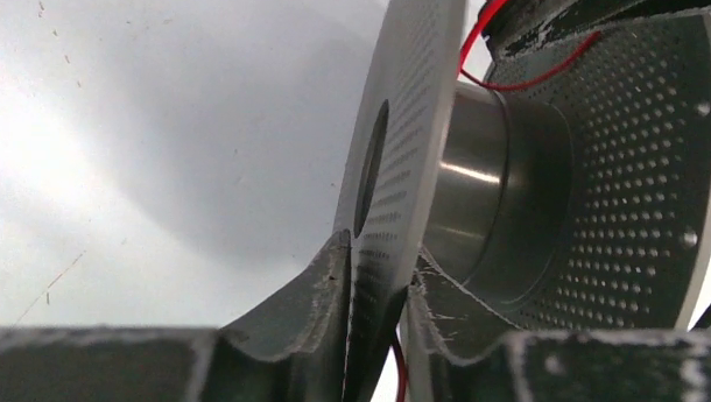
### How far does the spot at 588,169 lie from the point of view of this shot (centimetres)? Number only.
14.5

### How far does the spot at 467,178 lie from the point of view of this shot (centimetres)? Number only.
15.4

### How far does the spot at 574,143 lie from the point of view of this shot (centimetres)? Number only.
15.4

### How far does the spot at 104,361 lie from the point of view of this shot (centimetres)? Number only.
3.5

